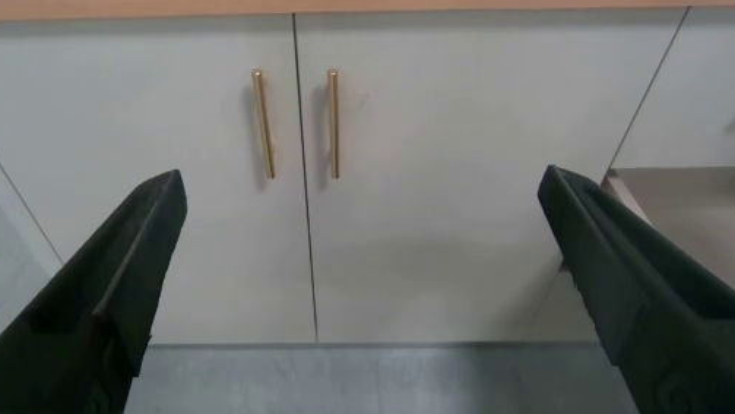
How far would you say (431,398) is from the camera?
1.04 m

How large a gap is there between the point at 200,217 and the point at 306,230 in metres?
0.16

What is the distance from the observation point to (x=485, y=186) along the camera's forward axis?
69.1 cm

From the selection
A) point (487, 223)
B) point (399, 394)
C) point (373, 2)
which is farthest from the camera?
point (399, 394)

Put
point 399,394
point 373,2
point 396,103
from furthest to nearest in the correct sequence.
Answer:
point 399,394 → point 396,103 → point 373,2

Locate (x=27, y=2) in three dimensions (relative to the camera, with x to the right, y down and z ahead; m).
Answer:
(-0.347, -0.209, 0.453)

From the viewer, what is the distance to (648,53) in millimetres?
557

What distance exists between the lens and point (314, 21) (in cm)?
49.6

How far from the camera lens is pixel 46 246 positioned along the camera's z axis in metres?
0.72

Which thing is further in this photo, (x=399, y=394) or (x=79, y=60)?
(x=399, y=394)

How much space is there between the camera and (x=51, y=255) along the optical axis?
28.85 inches

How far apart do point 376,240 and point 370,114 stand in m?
0.24

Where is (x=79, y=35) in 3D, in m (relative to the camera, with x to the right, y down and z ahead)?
(-0.309, -0.184, 0.484)

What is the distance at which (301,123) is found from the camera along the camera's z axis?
59.2 centimetres

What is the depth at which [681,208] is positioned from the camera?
881 millimetres

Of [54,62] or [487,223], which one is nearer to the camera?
[54,62]

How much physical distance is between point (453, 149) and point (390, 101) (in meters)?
0.12

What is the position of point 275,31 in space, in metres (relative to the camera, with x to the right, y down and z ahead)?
(-0.099, -0.187, 0.501)

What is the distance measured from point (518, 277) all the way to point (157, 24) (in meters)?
0.69

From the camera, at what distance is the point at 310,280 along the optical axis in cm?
82.9

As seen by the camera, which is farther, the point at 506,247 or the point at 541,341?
the point at 541,341

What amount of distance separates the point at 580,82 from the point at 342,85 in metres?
0.28

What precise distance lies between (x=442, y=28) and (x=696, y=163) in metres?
0.43
